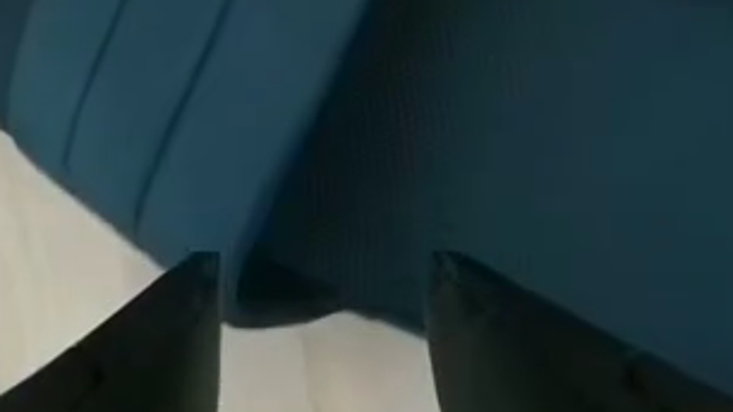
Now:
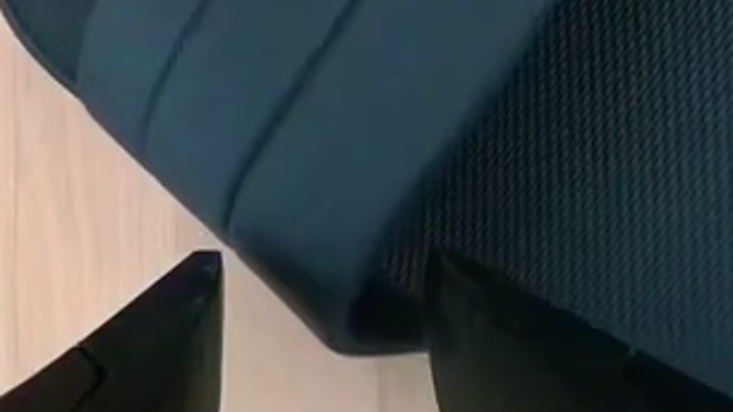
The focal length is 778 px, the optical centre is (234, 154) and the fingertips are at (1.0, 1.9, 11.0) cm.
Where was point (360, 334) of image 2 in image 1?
[253, 308]
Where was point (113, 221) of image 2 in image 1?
[63, 248]
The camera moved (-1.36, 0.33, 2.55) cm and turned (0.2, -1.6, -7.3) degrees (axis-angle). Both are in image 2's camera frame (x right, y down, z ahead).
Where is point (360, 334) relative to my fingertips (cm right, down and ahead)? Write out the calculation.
In image 1: (253, 308)
Lens distortion: small
Corrected for the turn = (253, 308) rotated by (-0.2, 1.6, 7.3) degrees = (255, 313)
Disparity in x = 255 - 360 = -105 px
Pixels from centre = 255 - 234 = 21 px
Depth = (focal length * move right - pixels from centre * move ahead) / disparity = (778 * (-1.36) - 21 * 2.55) / (-105) = (-1058.08 - 53.55) / (-105) = -1111.63 / (-105) = 10.6 cm
Right of the camera = (x - centre x) * depth / focal length = (360 - 234) * 10.6 / 778 = 1.7 cm
Down from the camera = (y - centre y) * depth / focal length = (334 - 154) * 10.6 / 778 = 2.5 cm
Offset = (right, down, depth) - fingertips = (1.7, 2.5, 10.6) - (1.0, 1.9, 11.0) = (0.7, 0.6, -0.4) cm
Between the fingers? yes
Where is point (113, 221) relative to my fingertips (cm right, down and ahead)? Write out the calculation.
In image 1: (63, 248)
Lens distortion: small
Corrected for the turn = (63, 248) rotated by (-0.2, 1.6, 7.3) degrees = (75, 229)
Disparity in x = 75 - 113 = -38 px
Pixels from centre = 75 - 234 = -159 px
Depth = (focal length * move right - pixels from centre * move ahead) / disparity = (778 * (-1.36) - (-159) * 2.55) / (-38) = (-1058.08 - (-405.45)) / (-38) = -652.63 / (-38) = 17.2 cm
Right of the camera = (x - centre x) * depth / focal length = (113 - 234) * 17.2 / 778 = -2.7 cm
Down from the camera = (y - centre y) * depth / focal length = (221 - 154) * 17.2 / 778 = 1.5 cm
Offset = (right, down, depth) - fingertips = (-2.7, 1.5, 17.2) - (1.0, 1.9, 11.0) = (-3.7, -0.4, 6.2) cm
Between the fingers? no
